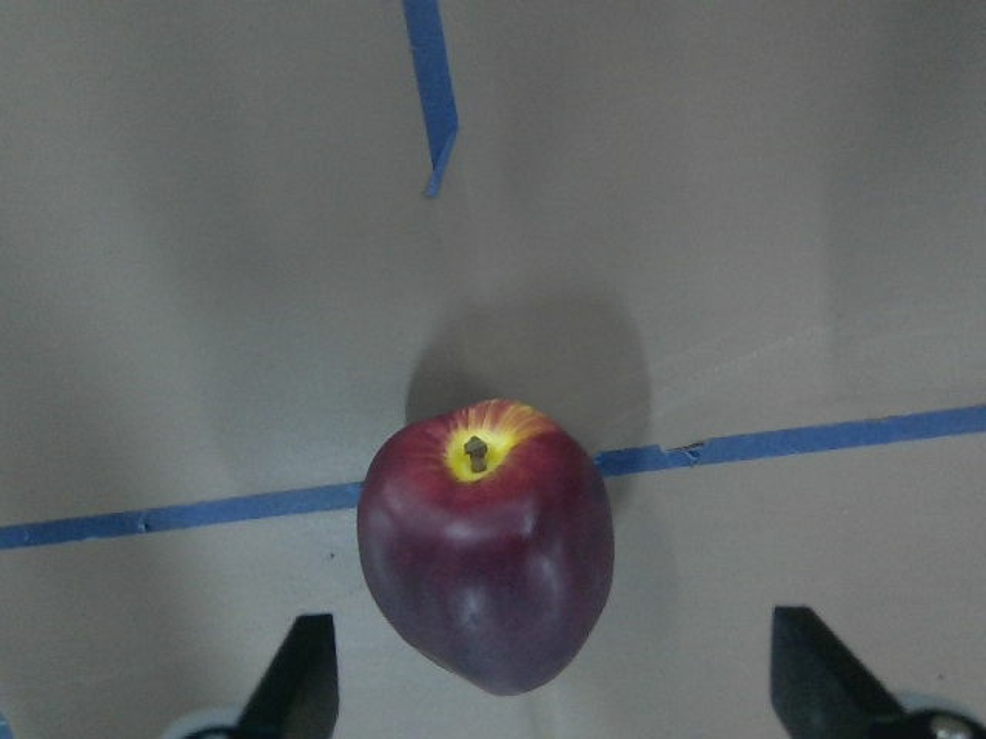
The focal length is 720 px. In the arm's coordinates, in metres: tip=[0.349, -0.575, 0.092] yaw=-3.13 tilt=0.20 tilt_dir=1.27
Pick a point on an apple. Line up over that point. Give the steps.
Apple: at (484, 519)
Spot straight below the gripper: (548, 559)
Gap right in the picture ≈ -0.016 m
Gap up in the picture ≈ 0.010 m
Picture right, in the arm's axes = (cos(yaw), sin(yaw)) = (cos(-3.13), sin(-3.13)) = (-1.000, -0.012)
Picture up, in the arm's axes = (-sin(yaw), cos(yaw)) = (0.012, -1.000)
Move = gap right * picture right + gap up * picture up = -0.016 * (-1.000, -0.012) + 0.010 * (0.012, -1.000) = (0.016, -0.010) m
New position = tip + move = (0.349, -0.575) + (0.016, -0.010) = (0.365, -0.585) m
Distance to move = sqrt(0.016^2 + (-0.010)^2) = 0.019 m
Lined up to begin with (within 0.02 m)? 0.019 < 0.02, so yes
